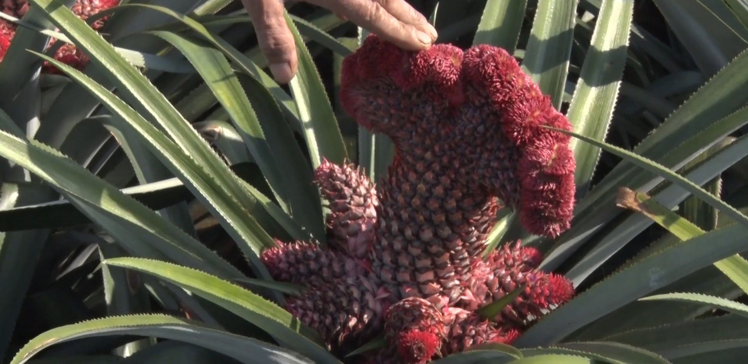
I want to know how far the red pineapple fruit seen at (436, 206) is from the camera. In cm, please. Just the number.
68.2

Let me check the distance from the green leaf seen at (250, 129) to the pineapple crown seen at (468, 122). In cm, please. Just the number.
25.7

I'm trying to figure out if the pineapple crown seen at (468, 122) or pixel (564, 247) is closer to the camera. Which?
pineapple crown seen at (468, 122)

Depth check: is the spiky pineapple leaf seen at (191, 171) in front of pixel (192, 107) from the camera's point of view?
Yes

